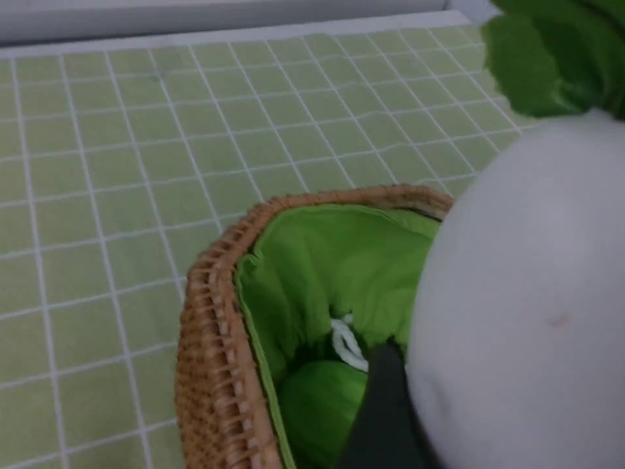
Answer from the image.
Question: From this vantage point, how far off is the spot at (556,174)? No need to be exact.
Answer: 8 cm.

Question: So how far away from us is the spot at (510,333) in this picture? No need to be exact.
Answer: 8 cm.

Question: Would you say the spot at (426,60) is behind the spot at (1,209), depth-wise, from the camera's view? Reply YES or NO.
Answer: YES.

Question: The spot at (583,204) or the spot at (347,100), which one's closer?
Answer: The spot at (583,204).

Question: So how far away from us is the spot at (458,233) in this picture? No need to be exact.
Answer: 9 cm.

